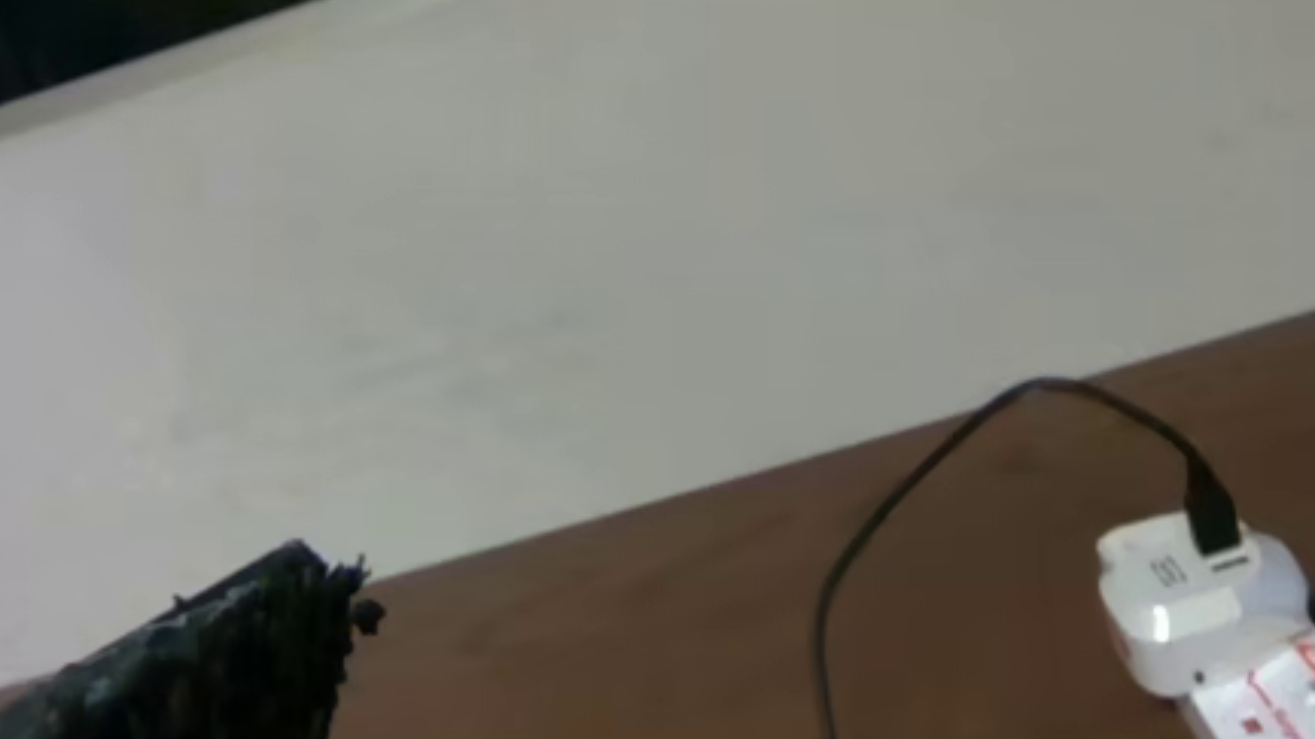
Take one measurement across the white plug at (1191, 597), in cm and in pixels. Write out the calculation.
Real size: about 6.7 cm
Endpoints: (1114, 623), (1296, 563)
Size in pixels = sqrt((1296 - 1114)^2 + (623 - 563)^2) = 192 px
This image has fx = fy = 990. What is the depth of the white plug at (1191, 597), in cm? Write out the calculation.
Distance = focal length * real size / size in pixels = 990 * 6.7 / 192 = 34.5 cm
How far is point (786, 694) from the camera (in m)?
0.43
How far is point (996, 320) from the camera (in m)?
0.64
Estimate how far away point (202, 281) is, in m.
0.62
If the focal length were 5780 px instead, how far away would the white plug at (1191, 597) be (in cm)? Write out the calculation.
Distance = focal length * real size / size in pixels = 5780 * 6.7 / 192 = 201.7 cm
